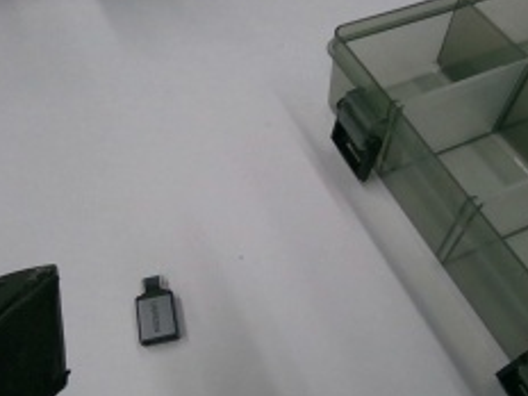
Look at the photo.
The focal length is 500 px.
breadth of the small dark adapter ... 13 mm
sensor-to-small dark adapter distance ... 180 mm
